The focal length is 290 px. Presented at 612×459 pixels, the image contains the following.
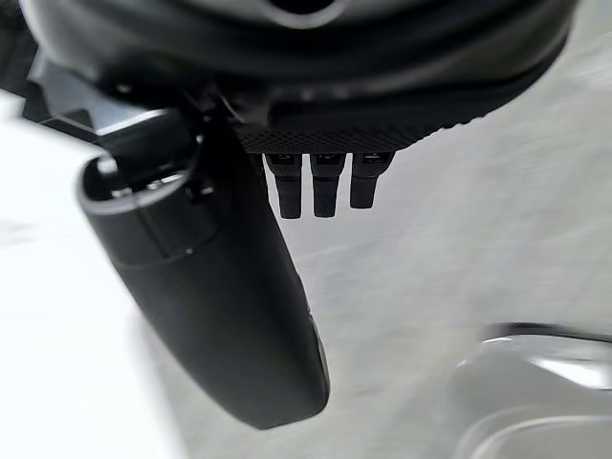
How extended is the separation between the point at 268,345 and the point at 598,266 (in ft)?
1.96

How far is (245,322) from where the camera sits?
6.2 centimetres

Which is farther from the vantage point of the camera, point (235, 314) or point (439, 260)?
point (439, 260)

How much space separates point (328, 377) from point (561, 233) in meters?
0.56

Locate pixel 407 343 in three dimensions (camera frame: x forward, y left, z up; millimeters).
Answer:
(586, -199, -229)

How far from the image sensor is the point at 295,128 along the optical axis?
2.50 inches

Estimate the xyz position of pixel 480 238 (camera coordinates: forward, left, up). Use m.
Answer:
(0.553, -0.328, -0.013)

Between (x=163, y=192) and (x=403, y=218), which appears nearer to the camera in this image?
(x=163, y=192)

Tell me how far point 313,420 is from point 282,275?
2.438 feet

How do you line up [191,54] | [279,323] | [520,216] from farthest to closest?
[520,216] → [279,323] → [191,54]

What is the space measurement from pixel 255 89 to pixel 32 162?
3.681 ft

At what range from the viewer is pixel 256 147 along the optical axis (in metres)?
0.08

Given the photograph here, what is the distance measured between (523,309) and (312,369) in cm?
55.4

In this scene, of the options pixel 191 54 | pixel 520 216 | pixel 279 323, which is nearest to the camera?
pixel 191 54

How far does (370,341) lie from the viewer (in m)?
0.63

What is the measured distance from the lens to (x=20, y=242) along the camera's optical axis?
34.56 inches

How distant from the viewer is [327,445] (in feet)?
2.09

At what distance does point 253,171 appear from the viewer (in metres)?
0.06

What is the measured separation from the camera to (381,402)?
590 mm

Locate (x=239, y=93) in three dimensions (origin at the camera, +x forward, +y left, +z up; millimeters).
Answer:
(50, 12, 24)

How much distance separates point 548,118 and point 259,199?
686 mm

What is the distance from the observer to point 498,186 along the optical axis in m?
0.55

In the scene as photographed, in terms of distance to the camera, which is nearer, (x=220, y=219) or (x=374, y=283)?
(x=220, y=219)
